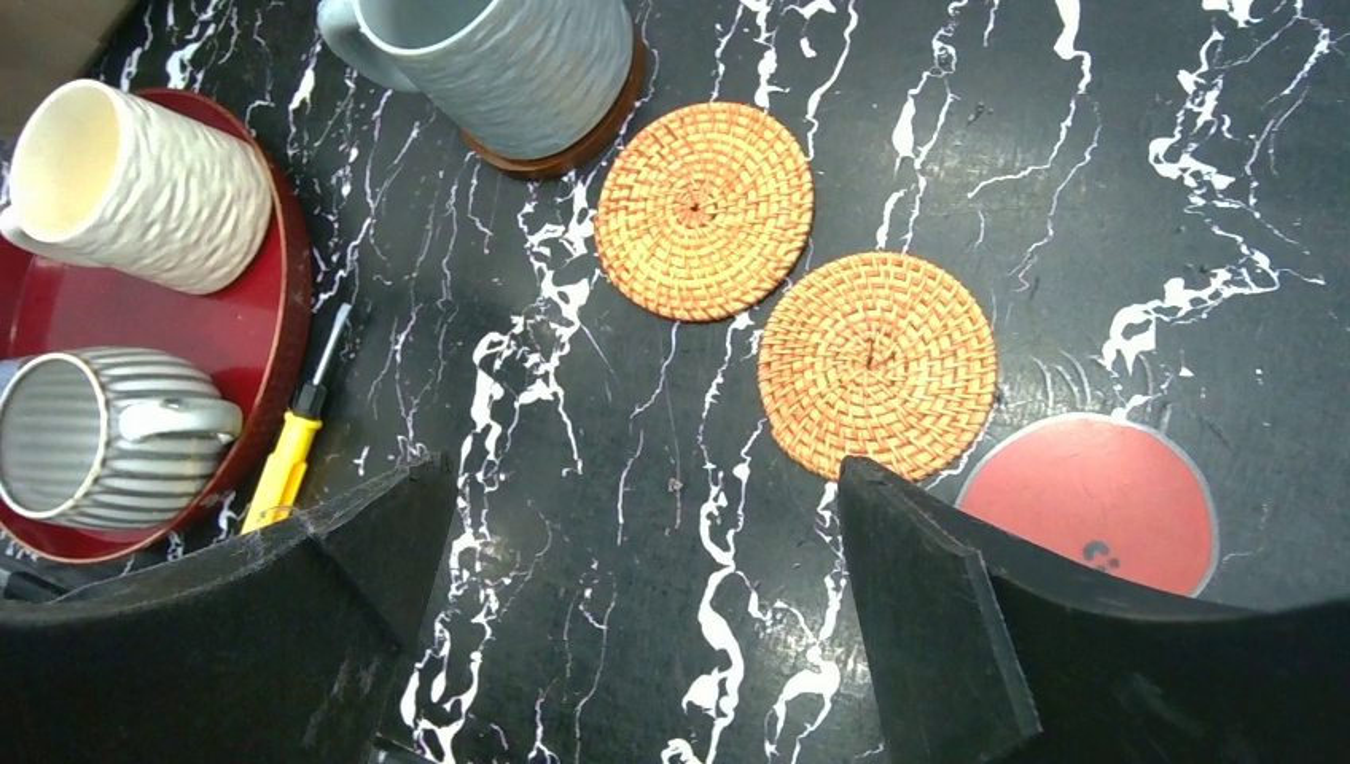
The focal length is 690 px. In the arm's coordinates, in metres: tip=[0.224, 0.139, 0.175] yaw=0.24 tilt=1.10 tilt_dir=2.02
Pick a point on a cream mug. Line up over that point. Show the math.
Cream mug: pixel (137, 187)
Spot straight below the gripper: (791, 493)
Gap right in the picture ≈ -0.321 m
Gap up in the picture ≈ 0.162 m
Picture right, in the arm's axes = (cos(yaw), sin(yaw)) = (cos(0.24), sin(0.24)) = (0.971, 0.238)
Picture up, in the arm's axes = (-sin(yaw), cos(yaw)) = (-0.238, 0.971)
Move = gap right · picture right + gap up · picture up = -0.321 · (0.971, 0.238) + 0.162 · (-0.238, 0.971) = (-0.350, 0.081) m
New position = tip + move = (0.224, 0.139) + (-0.350, 0.081) = (-0.126, 0.220) m
Distance to move = √((-0.350)² + 0.081²) = 0.359 m
Already lined up (within 0.02 m)? 0.359 ≥ 0.02, so no
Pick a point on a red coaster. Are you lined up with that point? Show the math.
Red coaster: pixel (1089, 486)
Spot straight below the gripper: (791, 493)
Gap right in the picture ≈ 0.113 m
Gap up in the picture ≈ 0.000 m
Picture right, in the arm's axes = (cos(yaw), sin(yaw)) = (cos(0.24), sin(0.24)) = (0.971, 0.238)
Picture up, in the arm's axes = (-sin(yaw), cos(yaw)) = (-0.238, 0.971)
Move = gap right · picture right + gap up · picture up = 0.113 · (0.971, 0.238) + 0.000 · (-0.238, 0.971) = (0.110, 0.027) m
New position = tip + move = (0.224, 0.139) + (0.110, 0.027) = (0.334, 0.166) m
Distance to move = √(0.110² + 0.027²) = 0.113 m
Lined up (within 0.02 m)? 0.113 ≥ 0.02, so no
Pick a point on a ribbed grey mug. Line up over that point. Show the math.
Ribbed grey mug: pixel (120, 425)
Spot straight below the gripper: (791, 493)
Gap right in the picture ≈ -0.315 m
Gap up in the picture ≈ 0.036 m
Picture right, in the arm's axes = (cos(yaw), sin(yaw)) = (cos(0.24), sin(0.24)) = (0.971, 0.238)
Picture up, in the arm's axes = (-sin(yaw), cos(yaw)) = (-0.238, 0.971)
Move = gap right · picture right + gap up · picture up = -0.315 · (0.971, 0.238) + 0.036 · (-0.238, 0.971) = (-0.314, -0.040) m
New position = tip + move = (0.224, 0.139) + (-0.314, -0.040) = (-0.090, 0.099) m
Distance to move = √((-0.314)² + (-0.040)²) = 0.317 m
Already lined up (within 0.02 m)? 0.317 ≥ 0.02, so no
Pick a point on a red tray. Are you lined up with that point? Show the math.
Red tray: pixel (236, 330)
Spot straight below the gripper: (791, 493)
Gap right in the picture ≈ -0.338 m
Gap up in the picture ≈ 0.104 m
Picture right, in the arm's axes = (cos(yaw), sin(yaw)) = (cos(0.24), sin(0.24)) = (0.971, 0.238)
Picture up, in the arm's axes = (-sin(yaw), cos(yaw)) = (-0.238, 0.971)
Move = gap right · picture right + gap up · picture up = -0.338 · (0.971, 0.238) + 0.104 · (-0.238, 0.971) = (-0.353, 0.021) m
New position = tip + move = (0.224, 0.139) + (-0.353, 0.021) = (-0.129, 0.160) m
Distance to move = √((-0.353)² + 0.021²) = 0.354 m
Lined up (within 0.02 m)? 0.354 ≥ 0.02, so no
